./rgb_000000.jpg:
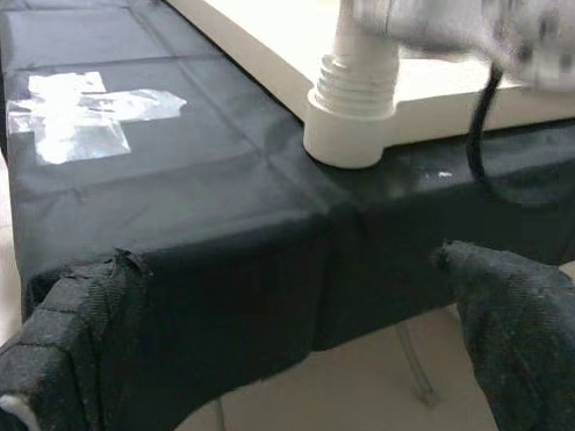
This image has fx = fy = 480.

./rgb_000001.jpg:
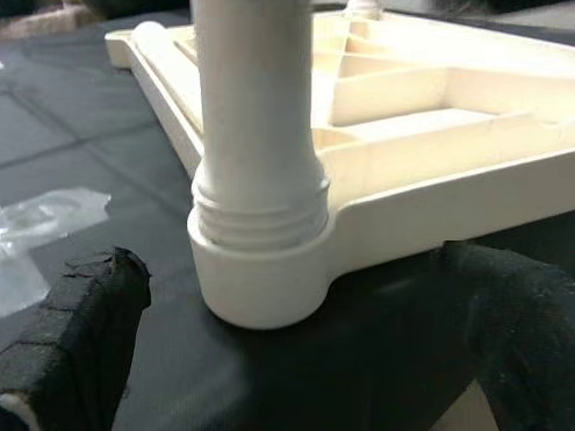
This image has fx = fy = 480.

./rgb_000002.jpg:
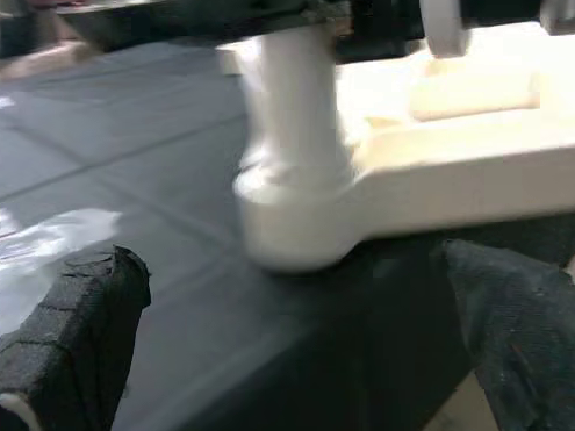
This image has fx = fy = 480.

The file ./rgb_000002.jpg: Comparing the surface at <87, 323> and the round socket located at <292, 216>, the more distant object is the round socket located at <292, 216>.
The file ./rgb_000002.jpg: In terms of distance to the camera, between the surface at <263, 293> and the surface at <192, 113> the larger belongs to the surface at <192, 113>.
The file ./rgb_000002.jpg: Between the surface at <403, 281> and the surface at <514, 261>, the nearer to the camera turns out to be the surface at <514, 261>.
